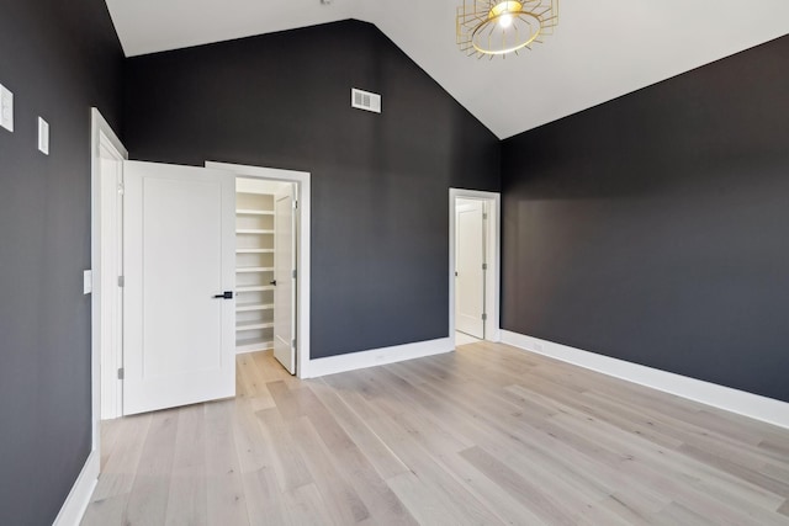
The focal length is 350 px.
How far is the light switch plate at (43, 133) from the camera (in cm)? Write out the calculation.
Edges: (43, 119), (43, 153)
Actual span ≈ 14.4 cm
Span in the image = 153 − 119 = 34 px
Depth = focal length × actual span / span in the image = 350 × 14.4 / 34 = 148.2 cm
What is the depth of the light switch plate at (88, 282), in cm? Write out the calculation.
Edges: (87, 269), (87, 294)
Actual span ≈ 14.7 cm
Span in the image = 294 − 269 = 25 px
Depth = focal length × actual span / span in the image = 350 × 14.7 / 25 = 205.8 cm
